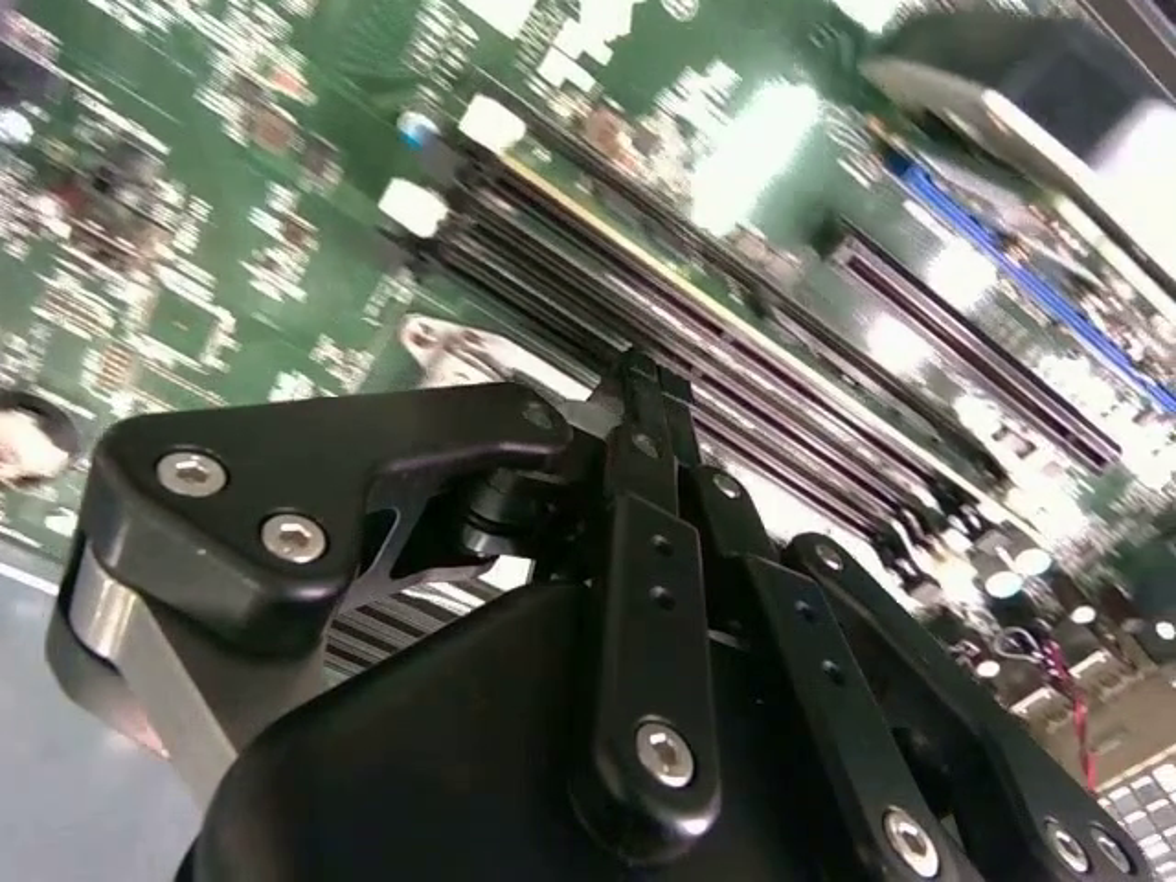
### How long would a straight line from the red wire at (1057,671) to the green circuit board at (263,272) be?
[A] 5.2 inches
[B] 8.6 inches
B

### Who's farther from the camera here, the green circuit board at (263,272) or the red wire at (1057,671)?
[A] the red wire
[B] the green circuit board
A

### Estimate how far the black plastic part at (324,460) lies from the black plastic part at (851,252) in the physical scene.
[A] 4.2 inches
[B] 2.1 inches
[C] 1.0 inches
A

